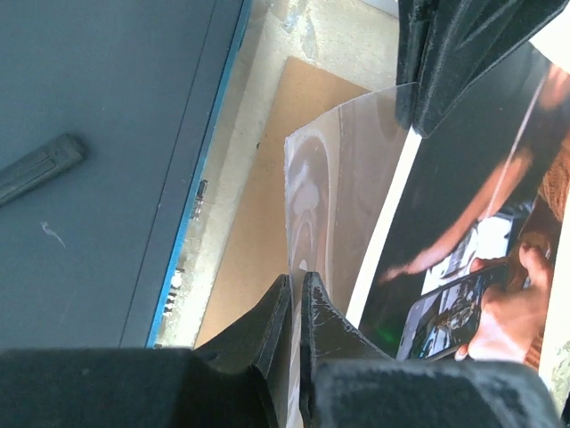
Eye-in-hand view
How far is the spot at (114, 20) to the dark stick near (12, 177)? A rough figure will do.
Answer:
11 centimeters
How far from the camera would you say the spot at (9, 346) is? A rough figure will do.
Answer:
24 centimeters
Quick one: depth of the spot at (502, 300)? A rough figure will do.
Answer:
34 centimeters
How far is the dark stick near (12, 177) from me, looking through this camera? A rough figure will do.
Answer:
23 centimeters
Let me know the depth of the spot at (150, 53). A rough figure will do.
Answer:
24 centimeters
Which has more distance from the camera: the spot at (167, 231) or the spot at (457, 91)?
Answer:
The spot at (167, 231)
